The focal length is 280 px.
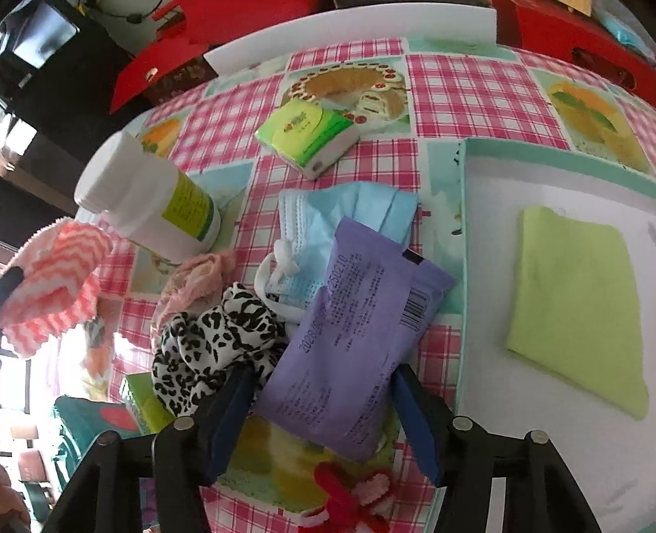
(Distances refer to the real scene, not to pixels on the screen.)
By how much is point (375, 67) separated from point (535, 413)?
0.279 metres

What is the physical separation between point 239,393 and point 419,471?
9.3 cm

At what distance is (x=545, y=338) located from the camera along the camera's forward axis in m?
0.096

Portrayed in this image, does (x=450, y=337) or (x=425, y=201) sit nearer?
(x=450, y=337)

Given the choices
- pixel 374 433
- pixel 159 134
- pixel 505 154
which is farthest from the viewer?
pixel 159 134

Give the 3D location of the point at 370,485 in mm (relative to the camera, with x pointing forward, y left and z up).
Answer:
(93, -20, -94)

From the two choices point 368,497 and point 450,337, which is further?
point 450,337

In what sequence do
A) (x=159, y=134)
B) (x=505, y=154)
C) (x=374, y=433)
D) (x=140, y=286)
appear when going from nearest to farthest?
(x=374, y=433), (x=505, y=154), (x=140, y=286), (x=159, y=134)

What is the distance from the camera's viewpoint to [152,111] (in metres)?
0.328

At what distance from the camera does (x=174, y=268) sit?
0.637 feet

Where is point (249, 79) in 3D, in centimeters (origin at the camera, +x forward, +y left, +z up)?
(25.6, 8.5, 21.4)

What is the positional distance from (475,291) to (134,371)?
0.797ft

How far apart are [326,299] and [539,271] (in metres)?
0.103

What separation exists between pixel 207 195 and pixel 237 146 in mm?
69

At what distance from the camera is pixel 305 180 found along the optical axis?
183 mm

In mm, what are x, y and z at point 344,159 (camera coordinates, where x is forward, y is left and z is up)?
(179, -12, 72)

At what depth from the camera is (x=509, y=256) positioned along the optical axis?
0.122 metres

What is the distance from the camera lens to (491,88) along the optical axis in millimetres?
166

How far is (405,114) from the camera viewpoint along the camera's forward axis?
0.178 metres

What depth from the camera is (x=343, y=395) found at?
0.099 m

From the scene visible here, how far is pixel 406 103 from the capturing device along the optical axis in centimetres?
18.2

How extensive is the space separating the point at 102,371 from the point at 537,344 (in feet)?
1.057
